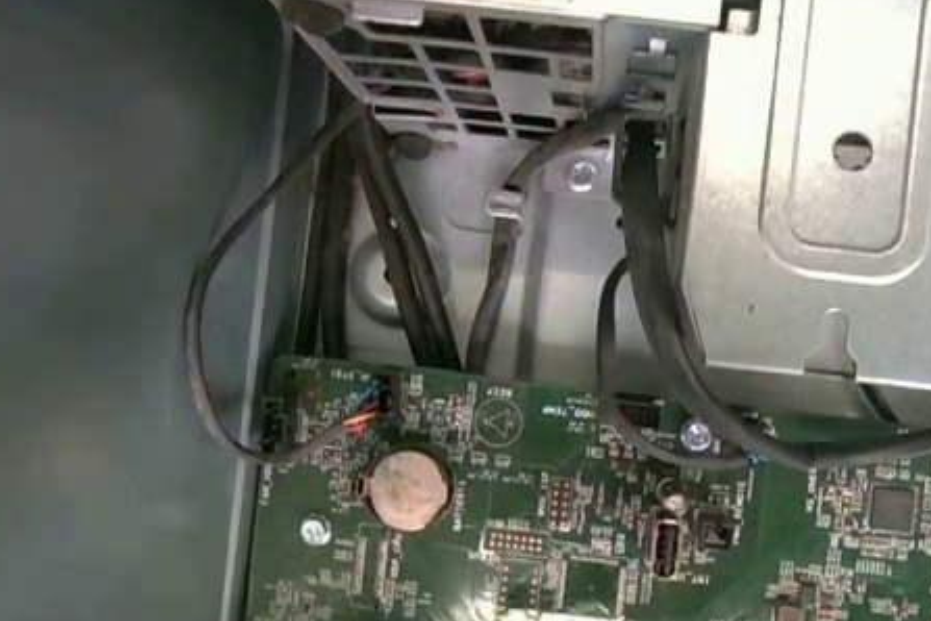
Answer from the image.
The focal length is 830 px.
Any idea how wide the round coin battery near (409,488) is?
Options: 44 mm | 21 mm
21 mm
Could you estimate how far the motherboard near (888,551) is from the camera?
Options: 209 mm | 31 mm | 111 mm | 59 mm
209 mm
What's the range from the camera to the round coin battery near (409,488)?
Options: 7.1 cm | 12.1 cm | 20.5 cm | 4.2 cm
20.5 cm
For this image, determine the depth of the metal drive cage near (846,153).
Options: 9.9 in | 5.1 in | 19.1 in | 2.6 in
5.1 in
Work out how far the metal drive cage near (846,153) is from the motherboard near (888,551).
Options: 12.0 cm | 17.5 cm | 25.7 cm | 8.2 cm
12.0 cm
